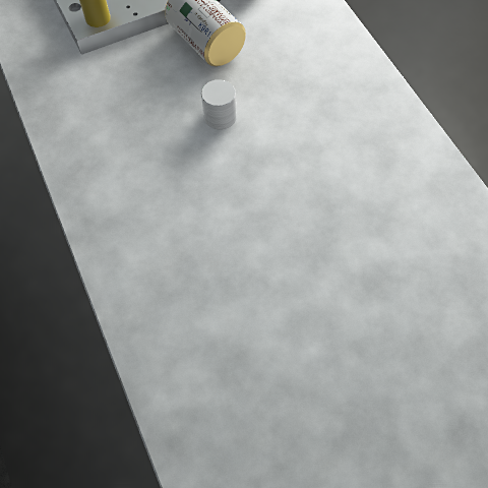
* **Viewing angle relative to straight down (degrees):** 28
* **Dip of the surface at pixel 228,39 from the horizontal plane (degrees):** 90
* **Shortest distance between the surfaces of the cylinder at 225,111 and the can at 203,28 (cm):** 5.7
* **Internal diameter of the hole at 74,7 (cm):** 1.9
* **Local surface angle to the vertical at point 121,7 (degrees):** 89
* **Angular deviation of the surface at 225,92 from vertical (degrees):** 90
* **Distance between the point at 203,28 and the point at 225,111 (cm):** 13.1
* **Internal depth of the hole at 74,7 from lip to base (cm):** 0.8
